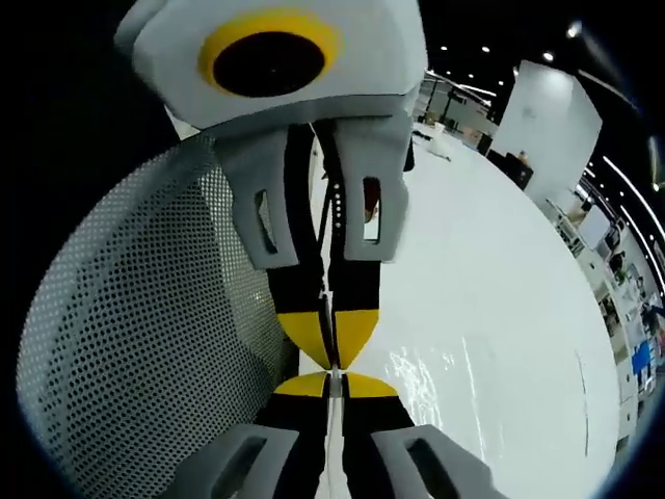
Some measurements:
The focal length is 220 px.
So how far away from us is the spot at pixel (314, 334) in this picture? The depth is 10.7 cm.
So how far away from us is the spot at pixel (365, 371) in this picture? The depth is 18.0 cm.
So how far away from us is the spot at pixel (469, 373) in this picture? The depth is 18.8 cm.
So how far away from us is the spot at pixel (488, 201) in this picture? The depth is 53.6 cm.
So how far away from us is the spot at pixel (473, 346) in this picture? The depth is 21.2 cm.
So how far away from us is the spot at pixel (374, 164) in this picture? The depth is 7.6 cm.
